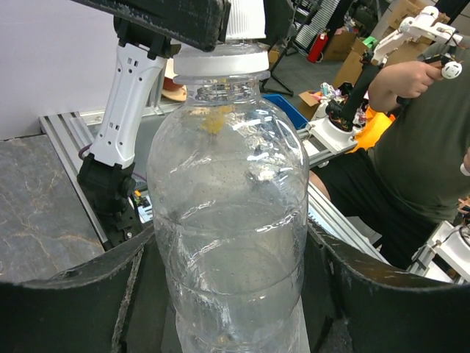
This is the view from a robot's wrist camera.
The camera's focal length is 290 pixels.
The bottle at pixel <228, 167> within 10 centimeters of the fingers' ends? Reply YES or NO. YES
